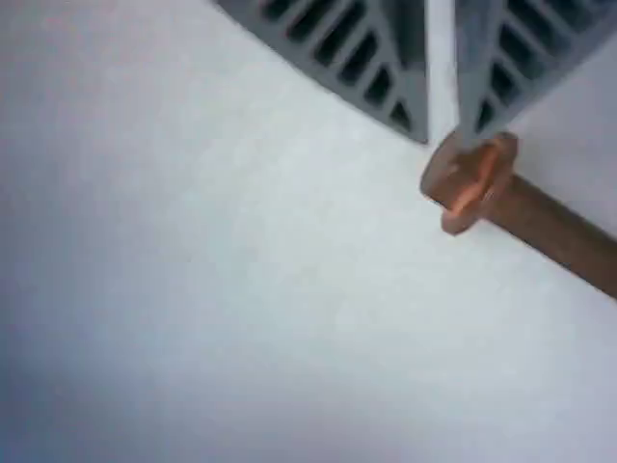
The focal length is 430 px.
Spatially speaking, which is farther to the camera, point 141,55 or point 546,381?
point 141,55

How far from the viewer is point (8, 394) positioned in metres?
0.171

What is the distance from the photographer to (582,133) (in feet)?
0.681

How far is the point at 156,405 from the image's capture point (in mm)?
167

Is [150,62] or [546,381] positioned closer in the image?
[546,381]

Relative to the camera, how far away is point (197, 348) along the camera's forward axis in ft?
0.583

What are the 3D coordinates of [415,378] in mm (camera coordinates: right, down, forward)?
(42, 57, 171)

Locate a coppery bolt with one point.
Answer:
(540,227)

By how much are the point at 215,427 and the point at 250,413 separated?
0.014 metres

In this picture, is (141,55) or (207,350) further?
(141,55)

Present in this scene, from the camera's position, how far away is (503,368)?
0.172 metres

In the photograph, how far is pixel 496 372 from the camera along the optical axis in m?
0.171

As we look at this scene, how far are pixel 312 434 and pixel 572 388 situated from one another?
0.101 metres

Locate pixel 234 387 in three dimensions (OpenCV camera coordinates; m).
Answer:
(-0.029, 0.061, 0.170)

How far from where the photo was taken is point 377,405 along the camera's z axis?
0.166m

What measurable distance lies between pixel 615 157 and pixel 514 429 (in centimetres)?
13.6

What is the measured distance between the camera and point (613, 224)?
0.665 feet
